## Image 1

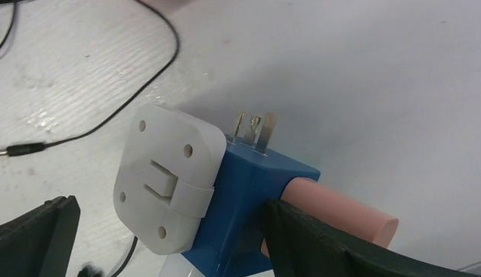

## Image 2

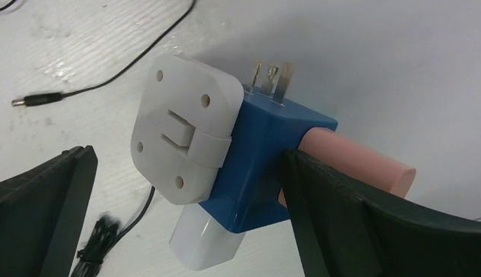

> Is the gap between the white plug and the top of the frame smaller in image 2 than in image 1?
yes
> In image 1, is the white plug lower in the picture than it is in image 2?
yes
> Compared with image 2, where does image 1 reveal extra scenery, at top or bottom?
top
